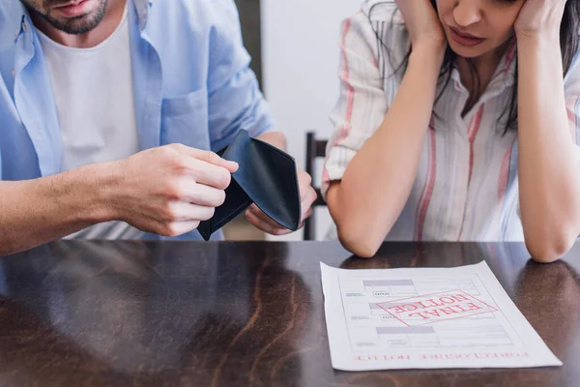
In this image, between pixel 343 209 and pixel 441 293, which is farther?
pixel 343 209

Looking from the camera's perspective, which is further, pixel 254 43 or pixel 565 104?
pixel 254 43

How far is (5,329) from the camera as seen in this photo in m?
0.83

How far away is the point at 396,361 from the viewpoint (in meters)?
0.72

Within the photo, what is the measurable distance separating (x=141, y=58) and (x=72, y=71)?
145 mm

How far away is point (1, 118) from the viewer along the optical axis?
4.15 feet

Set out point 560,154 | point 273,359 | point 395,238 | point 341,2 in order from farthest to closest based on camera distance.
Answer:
point 341,2 → point 395,238 → point 560,154 → point 273,359

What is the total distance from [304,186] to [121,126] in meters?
0.46

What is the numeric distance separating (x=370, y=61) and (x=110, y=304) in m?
0.70

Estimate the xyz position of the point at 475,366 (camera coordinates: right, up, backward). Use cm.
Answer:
(21, -20, -72)

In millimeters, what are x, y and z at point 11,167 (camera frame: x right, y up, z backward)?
(-588, 54, -1327)

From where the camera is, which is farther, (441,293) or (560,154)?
(560,154)

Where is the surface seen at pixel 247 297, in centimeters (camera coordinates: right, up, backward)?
(-6, -15, -91)

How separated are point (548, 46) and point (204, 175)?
0.66 metres

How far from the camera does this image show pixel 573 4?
1.14 meters

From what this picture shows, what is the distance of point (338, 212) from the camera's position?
1.15 metres

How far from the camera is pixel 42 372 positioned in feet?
2.35

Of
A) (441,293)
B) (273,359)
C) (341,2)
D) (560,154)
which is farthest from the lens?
(341,2)

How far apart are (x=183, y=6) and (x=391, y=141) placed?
0.58m

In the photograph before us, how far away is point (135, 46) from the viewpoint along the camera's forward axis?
1346 mm

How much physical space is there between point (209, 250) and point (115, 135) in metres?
0.43

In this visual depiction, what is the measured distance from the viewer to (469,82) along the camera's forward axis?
1260mm

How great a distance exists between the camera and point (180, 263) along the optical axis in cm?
104
